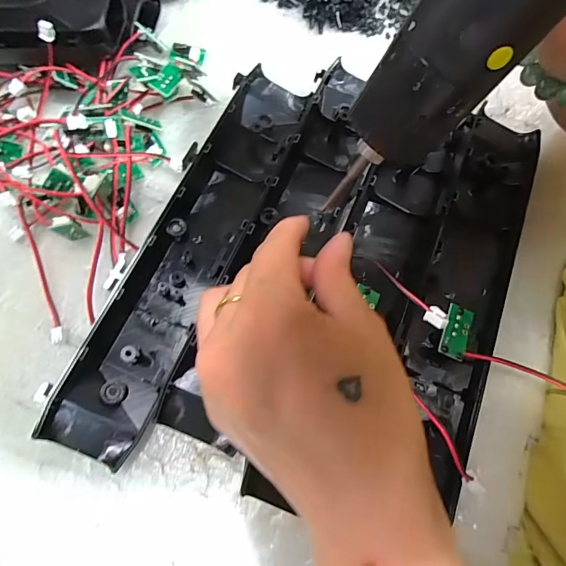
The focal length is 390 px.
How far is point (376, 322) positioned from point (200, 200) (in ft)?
0.551

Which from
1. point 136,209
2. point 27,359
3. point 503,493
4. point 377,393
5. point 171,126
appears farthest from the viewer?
point 171,126

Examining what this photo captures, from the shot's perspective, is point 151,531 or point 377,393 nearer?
point 377,393

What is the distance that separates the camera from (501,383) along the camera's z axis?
230mm

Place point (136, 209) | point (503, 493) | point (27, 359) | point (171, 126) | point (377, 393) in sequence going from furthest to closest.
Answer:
point (171, 126), point (136, 209), point (27, 359), point (503, 493), point (377, 393)

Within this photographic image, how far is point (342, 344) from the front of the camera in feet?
0.421

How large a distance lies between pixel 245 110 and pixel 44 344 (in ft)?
0.684

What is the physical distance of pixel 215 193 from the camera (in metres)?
0.273

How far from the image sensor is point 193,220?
0.268 metres

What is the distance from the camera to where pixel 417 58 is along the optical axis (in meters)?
0.114

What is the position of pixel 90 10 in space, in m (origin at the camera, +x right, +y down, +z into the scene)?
(-0.134, -0.189, 0.272)

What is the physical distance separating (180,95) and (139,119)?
0.041m

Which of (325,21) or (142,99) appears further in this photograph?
(325,21)

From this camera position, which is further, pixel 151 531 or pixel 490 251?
pixel 151 531

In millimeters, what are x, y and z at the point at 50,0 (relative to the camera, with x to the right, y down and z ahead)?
(-161, -196, 272)

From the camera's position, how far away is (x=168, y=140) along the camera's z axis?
11.54 inches

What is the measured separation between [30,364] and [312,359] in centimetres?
20.0

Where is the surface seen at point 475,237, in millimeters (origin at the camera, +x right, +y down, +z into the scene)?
(124, -30, 254)

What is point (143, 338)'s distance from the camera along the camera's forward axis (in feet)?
0.777

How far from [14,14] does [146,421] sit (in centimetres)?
29.3

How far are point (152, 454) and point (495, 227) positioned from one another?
24.9 centimetres

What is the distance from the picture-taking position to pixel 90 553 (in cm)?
25.2

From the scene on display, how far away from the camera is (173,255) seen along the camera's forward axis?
0.844 feet
